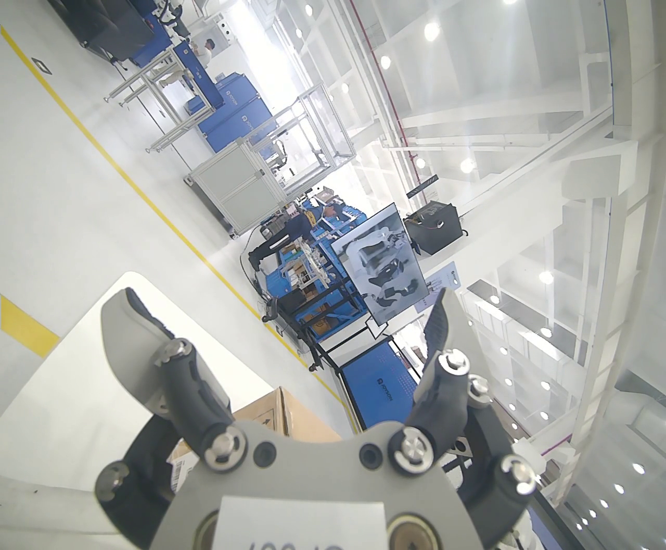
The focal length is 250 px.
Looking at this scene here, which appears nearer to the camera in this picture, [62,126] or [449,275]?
[62,126]

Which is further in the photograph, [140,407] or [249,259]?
[249,259]

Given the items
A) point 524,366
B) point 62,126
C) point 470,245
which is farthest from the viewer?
point 524,366

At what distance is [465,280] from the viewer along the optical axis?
3.74 metres

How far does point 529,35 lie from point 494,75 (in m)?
1.14

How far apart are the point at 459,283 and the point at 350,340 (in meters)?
1.87

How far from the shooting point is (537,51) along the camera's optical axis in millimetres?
4136

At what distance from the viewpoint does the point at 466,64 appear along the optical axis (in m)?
5.68

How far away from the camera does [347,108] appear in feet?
30.67

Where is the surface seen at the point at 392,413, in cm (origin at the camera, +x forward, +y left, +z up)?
(304.3, -92.8, -166.1)

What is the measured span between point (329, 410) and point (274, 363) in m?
1.08

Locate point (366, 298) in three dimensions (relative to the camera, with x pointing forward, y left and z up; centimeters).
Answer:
(291.5, -56.9, -22.5)

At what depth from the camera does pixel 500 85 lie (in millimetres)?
5235

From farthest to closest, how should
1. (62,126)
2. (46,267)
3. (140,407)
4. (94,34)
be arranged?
(94,34)
(62,126)
(46,267)
(140,407)

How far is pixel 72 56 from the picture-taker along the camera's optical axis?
76.34 inches

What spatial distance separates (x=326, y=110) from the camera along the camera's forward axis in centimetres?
327.1

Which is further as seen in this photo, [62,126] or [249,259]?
[249,259]

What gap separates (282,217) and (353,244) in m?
3.81

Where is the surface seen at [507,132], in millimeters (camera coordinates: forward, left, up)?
(5852, -4697, 3657)

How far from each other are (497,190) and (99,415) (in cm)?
479.5

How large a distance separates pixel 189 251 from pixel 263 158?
1838 mm

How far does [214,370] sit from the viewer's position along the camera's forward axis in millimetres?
470

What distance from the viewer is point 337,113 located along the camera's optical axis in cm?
295.9
